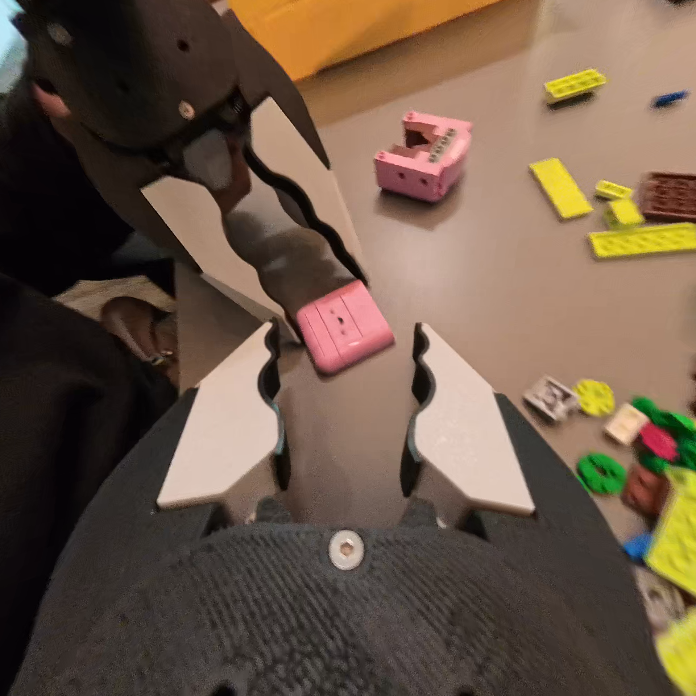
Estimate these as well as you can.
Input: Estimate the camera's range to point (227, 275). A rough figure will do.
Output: 0.15 meters
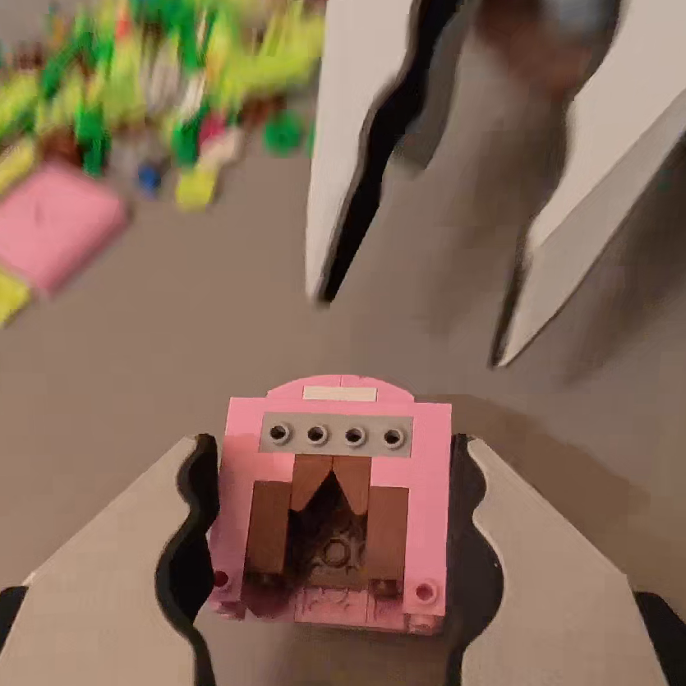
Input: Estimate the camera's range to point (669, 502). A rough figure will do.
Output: 0.17 meters
